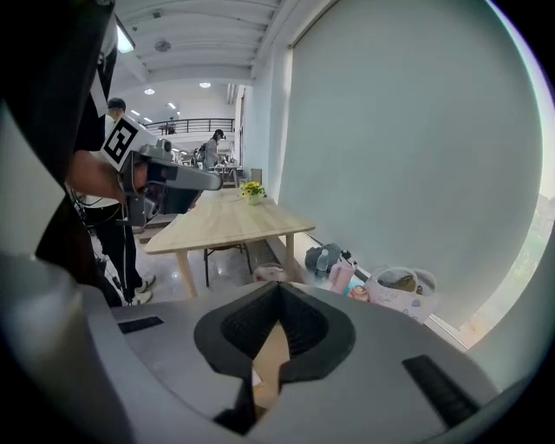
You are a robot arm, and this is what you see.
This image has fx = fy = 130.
The range offset of the spot at <253, 269> beyond the spot at <193, 192> is 114.1 cm.
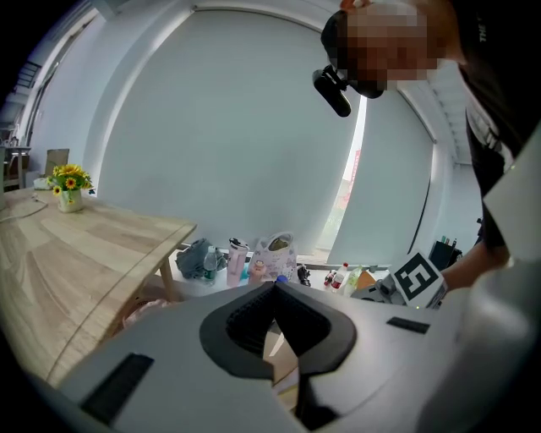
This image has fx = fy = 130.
The range offset of the spot at <375, 240> beyond the spot at <231, 159> is 38.5 cm.
